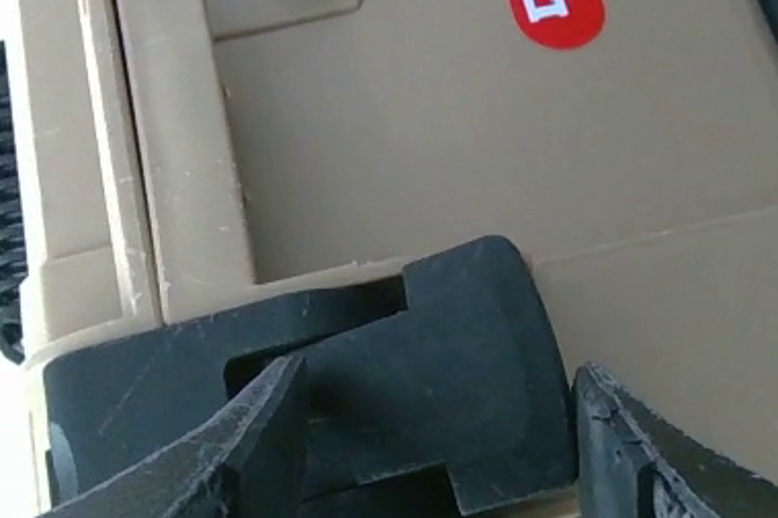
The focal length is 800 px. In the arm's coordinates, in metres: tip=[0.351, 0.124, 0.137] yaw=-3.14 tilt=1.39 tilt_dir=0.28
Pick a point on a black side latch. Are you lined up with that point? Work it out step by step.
Black side latch: pixel (439, 385)
Going straight down, the gripper lands at: (439, 382)
Offset right in the image ≈ 0.001 m
Offset up in the image ≈ 0.000 m
Image right, in the arm's axes = (cos(yaw), sin(yaw)) = (cos(-3.14), sin(-3.14)) = (-1.000, -0.002)
Image up, in the arm's axes = (-sin(yaw), cos(yaw)) = (0.002, -1.000)
Move = offset right × image right + offset up × image up = 0.001 × (-1.000, -0.002) + 0.000 × (0.002, -1.000) = (-0.001, 0.000) m
New position = tip + move = (0.351, 0.124) + (-0.001, 0.000) = (0.350, 0.124) m
Distance to move = √((-0.001)² + 0.000²) = 0.001 m
Lined up (within 0.02 m)? 0.001 < 0.02, so yes
